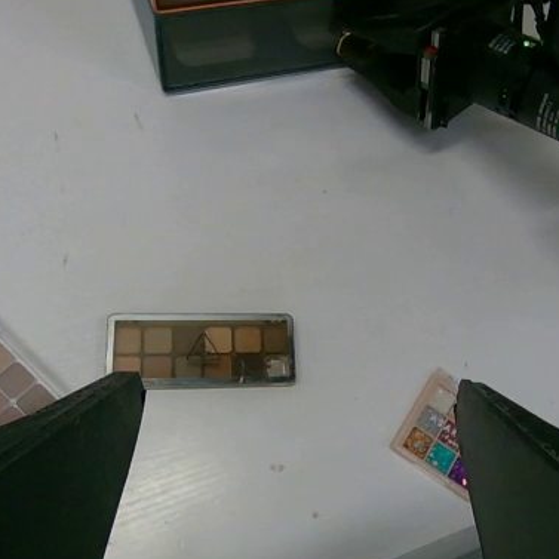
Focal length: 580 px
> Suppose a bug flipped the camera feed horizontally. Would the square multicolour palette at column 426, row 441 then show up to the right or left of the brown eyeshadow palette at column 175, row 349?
Left
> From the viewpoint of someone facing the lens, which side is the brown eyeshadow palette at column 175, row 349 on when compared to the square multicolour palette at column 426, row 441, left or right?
Right
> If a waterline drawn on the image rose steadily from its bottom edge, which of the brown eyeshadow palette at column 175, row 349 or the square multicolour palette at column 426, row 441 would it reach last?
The brown eyeshadow palette
